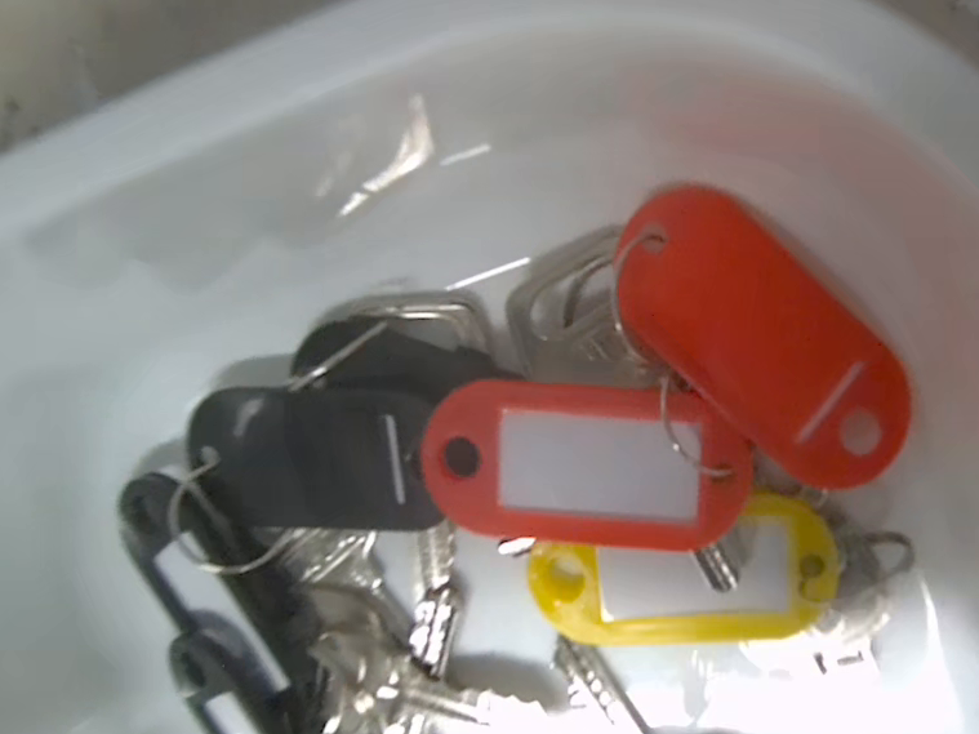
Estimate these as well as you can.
[request] In the actual world, the yellow tag at [612, 595] is how far from the red tag at [722, 299]?
[reply] 4.5 cm
[request] The red tag at [722, 299] width?
[reply] 2.2 cm
[request] Please estimate the real-world length of the red tag at [722, 299], taking its longest visible dimension.
[reply] 4.8 cm
